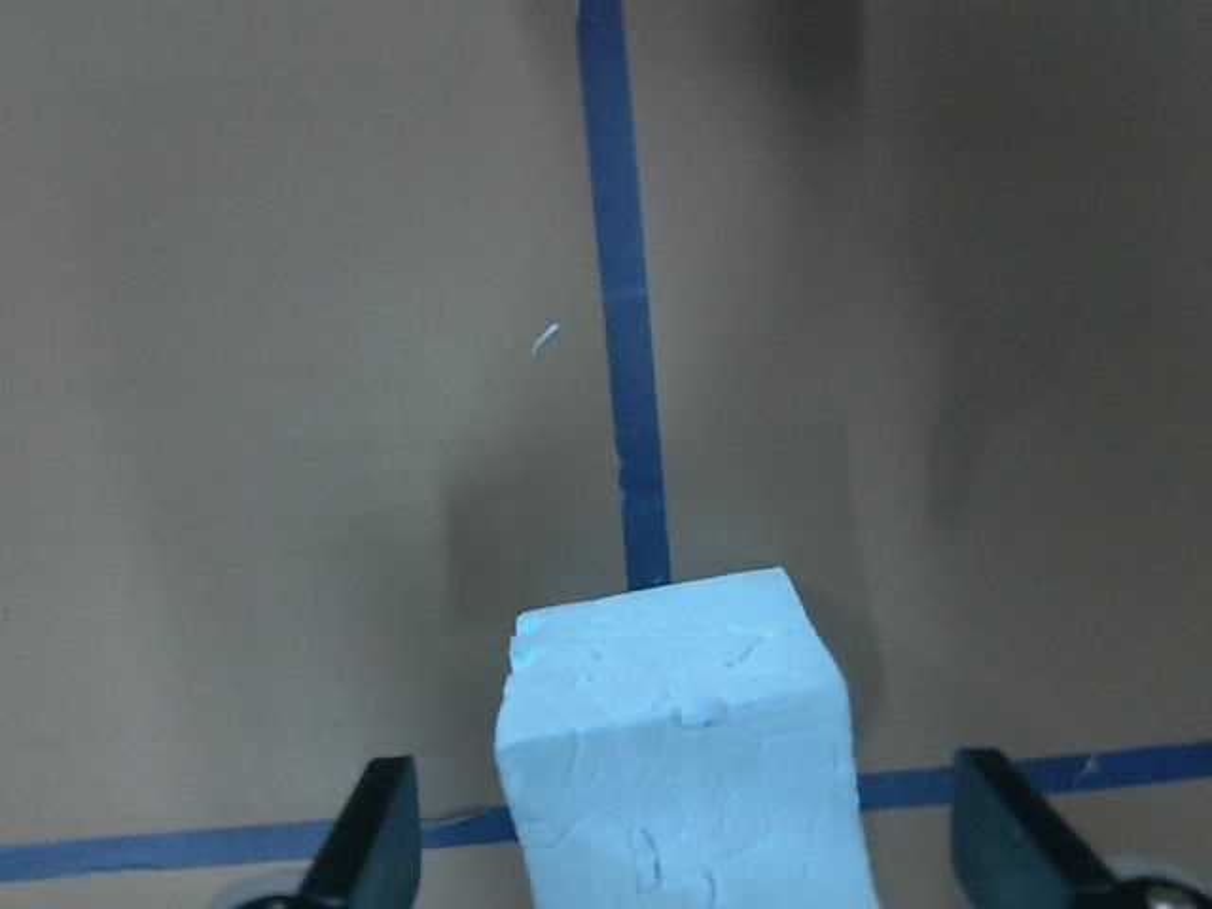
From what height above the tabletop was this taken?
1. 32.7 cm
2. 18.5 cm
2
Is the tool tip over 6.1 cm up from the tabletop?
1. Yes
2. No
2
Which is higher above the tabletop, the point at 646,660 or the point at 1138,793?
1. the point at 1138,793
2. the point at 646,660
2
